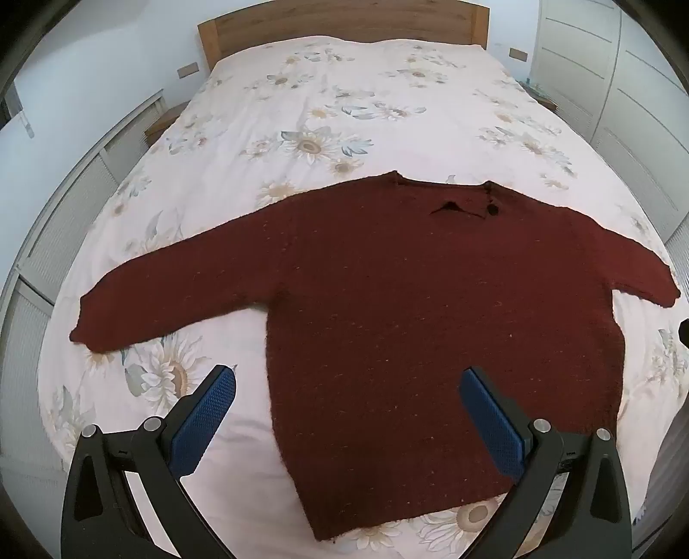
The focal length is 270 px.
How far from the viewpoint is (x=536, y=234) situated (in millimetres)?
309

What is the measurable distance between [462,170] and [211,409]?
0.471 m

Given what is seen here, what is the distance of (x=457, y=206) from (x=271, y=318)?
291mm

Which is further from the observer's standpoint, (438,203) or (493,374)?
(438,203)

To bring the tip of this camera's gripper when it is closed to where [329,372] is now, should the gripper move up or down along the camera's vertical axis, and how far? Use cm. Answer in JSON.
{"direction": "down", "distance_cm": 4.5}

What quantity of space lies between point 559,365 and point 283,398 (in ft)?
1.001

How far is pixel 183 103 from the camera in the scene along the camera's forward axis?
1301 mm

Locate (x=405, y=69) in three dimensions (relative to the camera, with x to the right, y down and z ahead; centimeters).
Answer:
(24.4, -93.1, 81.1)

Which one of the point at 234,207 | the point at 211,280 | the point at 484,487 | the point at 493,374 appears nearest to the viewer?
the point at 484,487

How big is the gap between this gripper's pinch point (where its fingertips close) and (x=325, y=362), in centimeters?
13.1

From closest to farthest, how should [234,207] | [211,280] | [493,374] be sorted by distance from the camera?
[493,374] → [211,280] → [234,207]

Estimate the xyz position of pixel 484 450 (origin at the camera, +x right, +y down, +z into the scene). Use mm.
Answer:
(130, 152, 193)

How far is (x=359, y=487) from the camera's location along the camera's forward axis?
0.191 m

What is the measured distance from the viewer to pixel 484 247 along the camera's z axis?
12.18 inches

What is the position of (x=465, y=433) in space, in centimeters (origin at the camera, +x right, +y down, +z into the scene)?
(11.1, 13.5, 20.6)

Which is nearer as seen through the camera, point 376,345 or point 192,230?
point 376,345

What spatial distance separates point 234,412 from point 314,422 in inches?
3.36

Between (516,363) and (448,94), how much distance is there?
81.3cm

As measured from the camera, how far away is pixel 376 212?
347mm

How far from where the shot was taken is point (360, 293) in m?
0.290

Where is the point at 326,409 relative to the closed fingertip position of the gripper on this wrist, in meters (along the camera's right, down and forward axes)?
(-0.019, 0.077, 0.101)

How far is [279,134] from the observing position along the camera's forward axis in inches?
19.81

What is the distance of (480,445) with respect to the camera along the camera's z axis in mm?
197

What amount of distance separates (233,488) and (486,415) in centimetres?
25.1

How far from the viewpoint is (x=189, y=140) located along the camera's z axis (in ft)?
1.867

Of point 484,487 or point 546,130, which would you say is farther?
point 546,130

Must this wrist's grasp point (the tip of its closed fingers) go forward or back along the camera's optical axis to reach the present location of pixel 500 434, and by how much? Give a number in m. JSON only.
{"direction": "back", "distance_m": 0.061}
